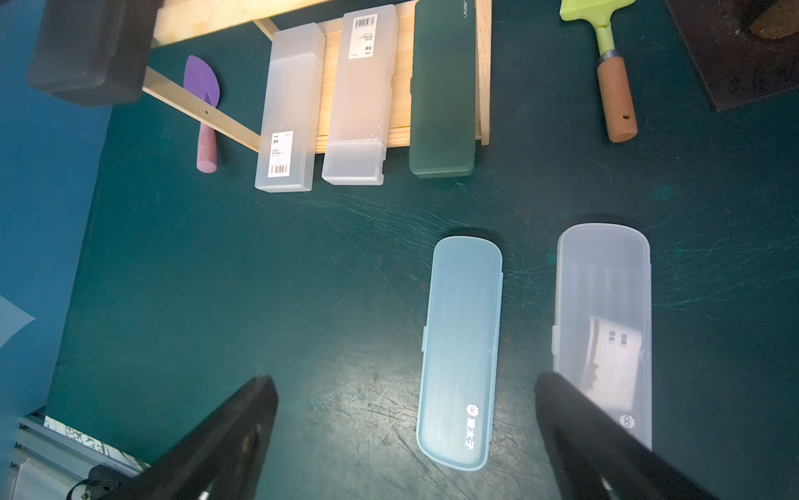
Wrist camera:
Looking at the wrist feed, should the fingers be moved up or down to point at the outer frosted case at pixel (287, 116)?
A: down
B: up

B

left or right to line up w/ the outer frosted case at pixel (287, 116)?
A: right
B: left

B

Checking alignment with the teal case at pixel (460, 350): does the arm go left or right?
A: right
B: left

A

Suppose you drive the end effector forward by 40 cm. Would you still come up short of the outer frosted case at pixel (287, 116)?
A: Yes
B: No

B

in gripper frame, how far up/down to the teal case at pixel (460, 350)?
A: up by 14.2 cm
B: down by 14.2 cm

B

